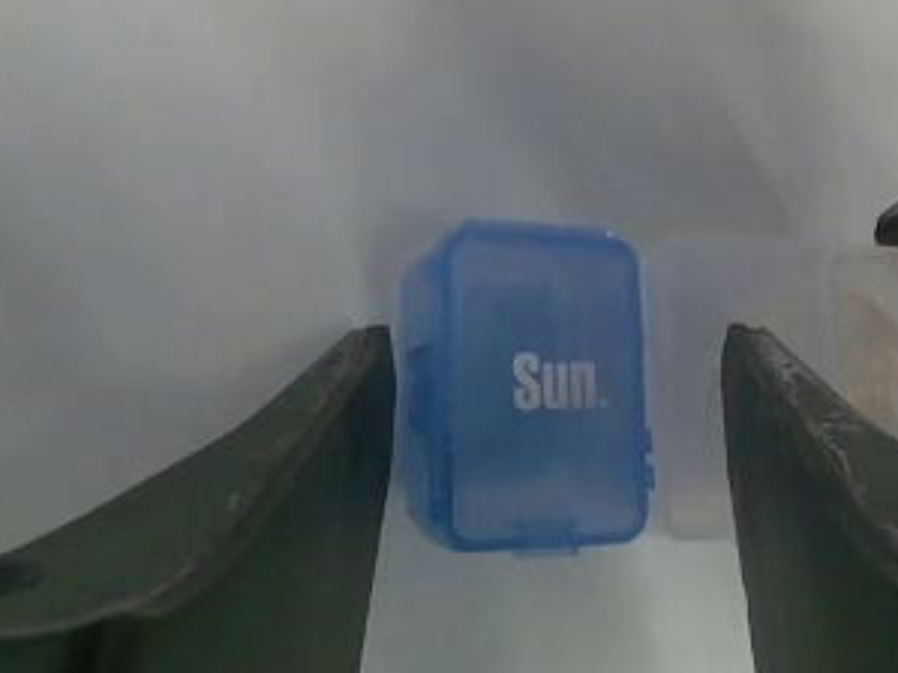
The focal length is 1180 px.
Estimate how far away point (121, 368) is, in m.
0.145
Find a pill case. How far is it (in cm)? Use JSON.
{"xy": [536, 422], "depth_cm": 14.6}
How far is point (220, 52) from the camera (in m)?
0.161
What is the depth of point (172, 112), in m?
0.156
